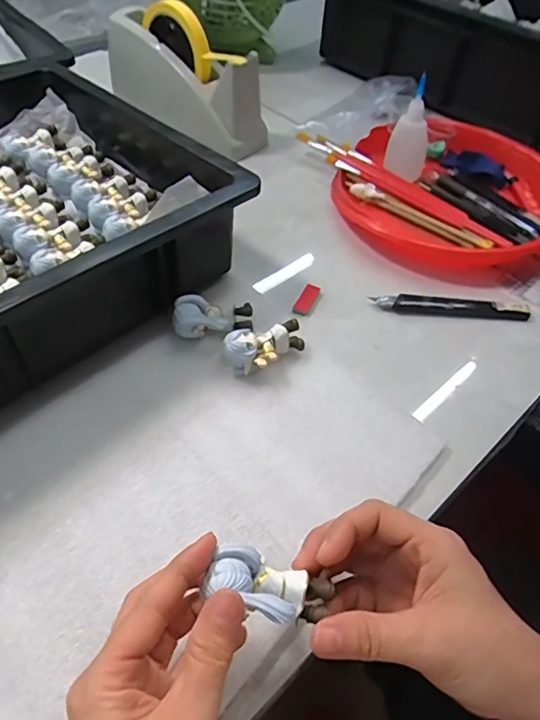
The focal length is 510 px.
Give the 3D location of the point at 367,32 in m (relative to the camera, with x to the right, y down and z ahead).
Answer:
(0.135, -0.456, 0.716)

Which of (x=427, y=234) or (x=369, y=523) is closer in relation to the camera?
(x=369, y=523)

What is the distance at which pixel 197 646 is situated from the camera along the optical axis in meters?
0.21

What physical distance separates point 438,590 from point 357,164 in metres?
0.46

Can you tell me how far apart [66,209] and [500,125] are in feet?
1.73

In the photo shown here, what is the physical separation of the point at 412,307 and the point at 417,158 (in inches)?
8.40

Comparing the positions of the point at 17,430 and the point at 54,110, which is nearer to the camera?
the point at 17,430

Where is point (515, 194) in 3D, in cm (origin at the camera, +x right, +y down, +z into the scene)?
(27.5, -18.6, 57.7)

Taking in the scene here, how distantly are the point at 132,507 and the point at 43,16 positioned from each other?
3.008ft

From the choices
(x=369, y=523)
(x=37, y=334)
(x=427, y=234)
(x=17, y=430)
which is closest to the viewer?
(x=369, y=523)

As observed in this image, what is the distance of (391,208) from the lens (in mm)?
544

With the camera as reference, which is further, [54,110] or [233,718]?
[54,110]

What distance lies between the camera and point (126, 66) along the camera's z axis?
2.047ft

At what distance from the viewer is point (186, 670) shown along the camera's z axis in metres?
0.21

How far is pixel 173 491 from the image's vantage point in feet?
1.10

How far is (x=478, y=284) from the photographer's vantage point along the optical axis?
19.02 inches

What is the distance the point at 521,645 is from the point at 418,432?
0.528 ft

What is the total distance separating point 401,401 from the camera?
0.39 metres

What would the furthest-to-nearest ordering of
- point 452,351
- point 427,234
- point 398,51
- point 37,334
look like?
1. point 398,51
2. point 427,234
3. point 452,351
4. point 37,334

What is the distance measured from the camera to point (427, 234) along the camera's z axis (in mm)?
512

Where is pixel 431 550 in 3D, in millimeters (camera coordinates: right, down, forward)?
(79, 93, 250)

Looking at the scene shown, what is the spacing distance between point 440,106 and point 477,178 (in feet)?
0.69

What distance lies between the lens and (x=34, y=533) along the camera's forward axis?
0.31 m
